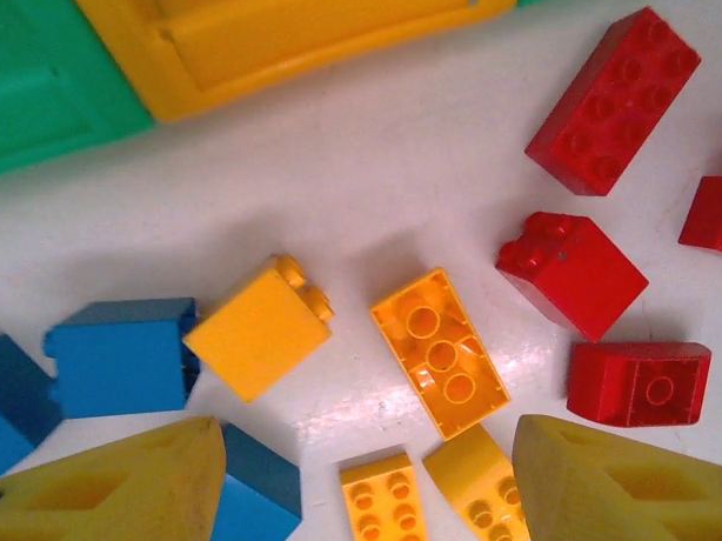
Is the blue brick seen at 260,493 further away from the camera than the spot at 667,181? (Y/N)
N
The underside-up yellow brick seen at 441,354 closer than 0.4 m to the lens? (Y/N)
Y
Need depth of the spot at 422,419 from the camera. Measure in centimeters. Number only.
20.5
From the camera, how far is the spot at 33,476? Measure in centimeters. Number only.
6.8
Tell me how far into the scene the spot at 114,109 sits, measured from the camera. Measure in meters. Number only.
0.128
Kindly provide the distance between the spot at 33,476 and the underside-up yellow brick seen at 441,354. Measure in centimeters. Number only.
13.7
